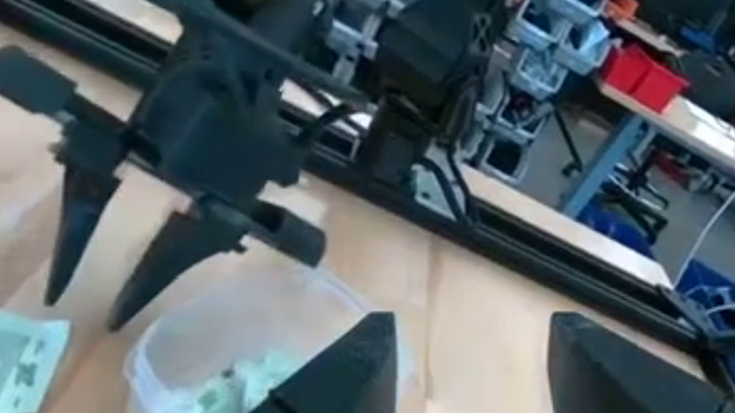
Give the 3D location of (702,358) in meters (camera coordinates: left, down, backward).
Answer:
(-0.326, 0.148, -0.641)

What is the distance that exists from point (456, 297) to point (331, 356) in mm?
460

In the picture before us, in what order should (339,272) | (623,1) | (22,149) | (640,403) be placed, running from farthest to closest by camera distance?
1. (623,1)
2. (339,272)
3. (22,149)
4. (640,403)

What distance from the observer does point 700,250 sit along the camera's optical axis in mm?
3399

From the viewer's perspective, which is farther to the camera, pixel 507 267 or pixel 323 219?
pixel 507 267

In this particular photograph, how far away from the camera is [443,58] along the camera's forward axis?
1.726 ft

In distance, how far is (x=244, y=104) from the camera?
0.314 metres

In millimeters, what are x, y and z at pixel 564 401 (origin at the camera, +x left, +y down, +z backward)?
(-28, 28, -95)

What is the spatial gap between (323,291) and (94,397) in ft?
0.581

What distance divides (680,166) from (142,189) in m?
4.467

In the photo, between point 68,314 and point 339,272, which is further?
point 339,272

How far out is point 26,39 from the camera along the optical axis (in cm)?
55.2

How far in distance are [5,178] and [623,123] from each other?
90.30 inches

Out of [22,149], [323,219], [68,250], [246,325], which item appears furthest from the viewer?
[323,219]

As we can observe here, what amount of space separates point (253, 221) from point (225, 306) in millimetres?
84

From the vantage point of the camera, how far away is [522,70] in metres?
2.083

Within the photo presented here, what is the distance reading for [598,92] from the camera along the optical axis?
213.2cm

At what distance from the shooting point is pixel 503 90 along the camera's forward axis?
2.165 meters

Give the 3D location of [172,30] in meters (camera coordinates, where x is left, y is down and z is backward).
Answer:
(0.181, -0.164, -0.652)

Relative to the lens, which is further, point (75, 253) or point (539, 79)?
point (539, 79)

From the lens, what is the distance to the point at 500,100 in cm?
215.7

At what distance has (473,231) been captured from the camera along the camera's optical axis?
1.989 ft

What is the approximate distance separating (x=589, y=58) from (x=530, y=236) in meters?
1.538
